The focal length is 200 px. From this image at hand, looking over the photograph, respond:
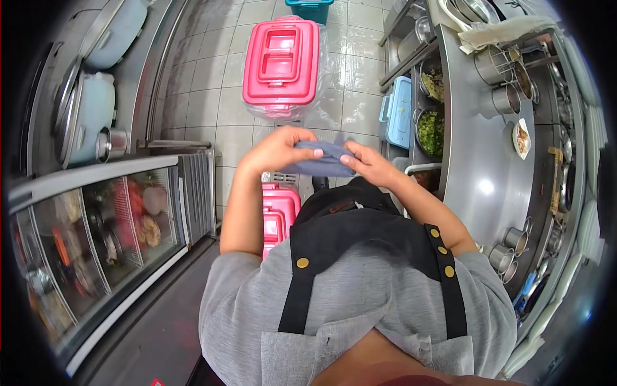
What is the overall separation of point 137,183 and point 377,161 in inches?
44.22

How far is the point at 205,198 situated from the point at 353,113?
1.12 m

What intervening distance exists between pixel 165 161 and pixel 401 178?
982mm

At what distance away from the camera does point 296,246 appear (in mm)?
264

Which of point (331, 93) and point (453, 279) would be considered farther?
point (331, 93)

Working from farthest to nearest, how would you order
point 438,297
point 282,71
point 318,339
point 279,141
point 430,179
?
1. point 430,179
2. point 282,71
3. point 279,141
4. point 438,297
5. point 318,339

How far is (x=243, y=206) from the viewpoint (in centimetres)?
33.3

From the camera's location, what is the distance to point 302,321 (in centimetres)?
17.1

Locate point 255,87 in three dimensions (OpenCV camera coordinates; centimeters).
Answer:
(-23.4, -42.9, 70.1)

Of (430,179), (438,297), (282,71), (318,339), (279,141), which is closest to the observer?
(318,339)

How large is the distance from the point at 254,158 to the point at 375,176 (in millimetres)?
224

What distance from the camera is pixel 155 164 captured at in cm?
70.2

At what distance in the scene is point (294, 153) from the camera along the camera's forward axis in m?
0.32

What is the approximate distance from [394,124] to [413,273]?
851mm

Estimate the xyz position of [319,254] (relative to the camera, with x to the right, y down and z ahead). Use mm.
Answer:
(8, 79, 247)

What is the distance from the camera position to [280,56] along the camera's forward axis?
2.154ft

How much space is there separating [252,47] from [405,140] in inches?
33.46

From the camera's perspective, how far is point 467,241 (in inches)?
11.66

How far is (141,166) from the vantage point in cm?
60.4

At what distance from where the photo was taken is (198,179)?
3.386ft

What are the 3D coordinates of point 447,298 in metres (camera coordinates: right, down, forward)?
(0.150, 0.117, 0.159)

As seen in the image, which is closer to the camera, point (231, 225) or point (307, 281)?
point (307, 281)

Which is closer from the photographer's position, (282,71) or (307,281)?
(307,281)
